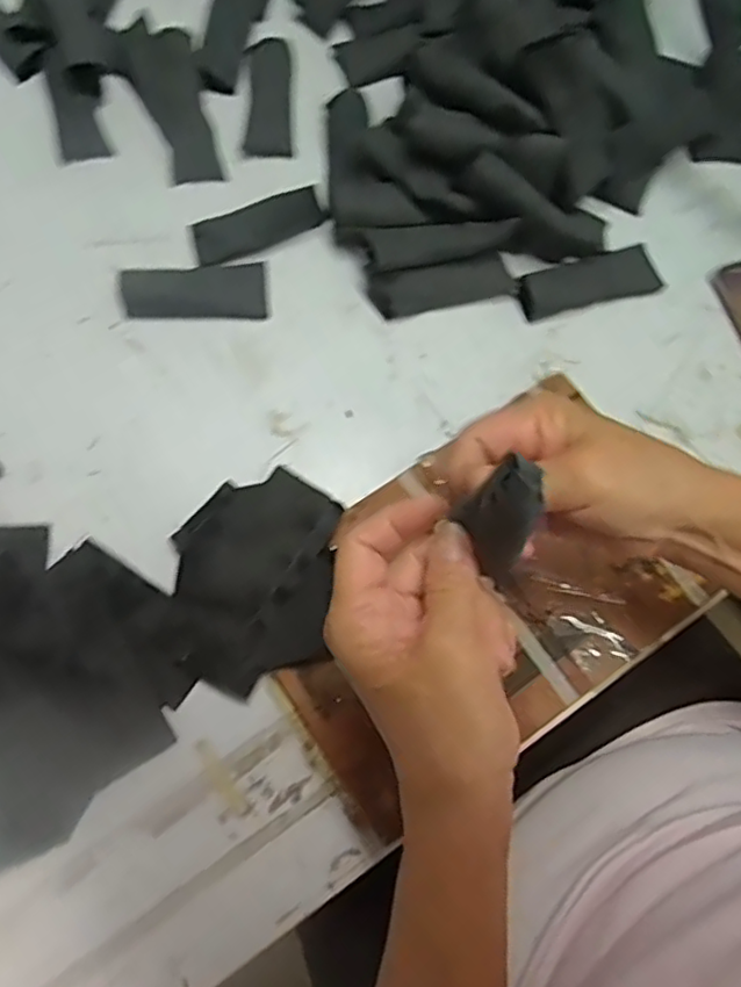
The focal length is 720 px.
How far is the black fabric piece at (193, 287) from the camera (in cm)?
51.8
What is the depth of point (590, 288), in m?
0.506
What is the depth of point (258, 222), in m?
0.519
